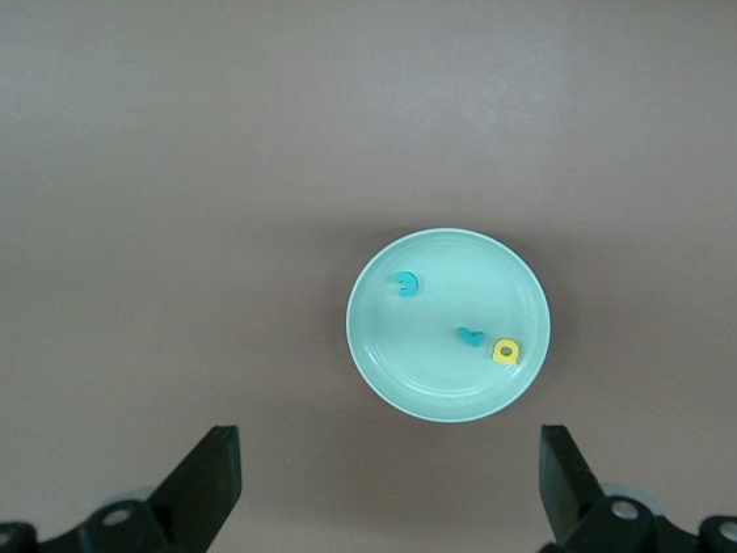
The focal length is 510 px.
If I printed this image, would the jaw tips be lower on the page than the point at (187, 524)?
No.
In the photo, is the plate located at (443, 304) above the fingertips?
Yes.
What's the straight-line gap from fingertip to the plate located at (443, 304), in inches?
About 13.7 inches from the plate located at (443, 304).
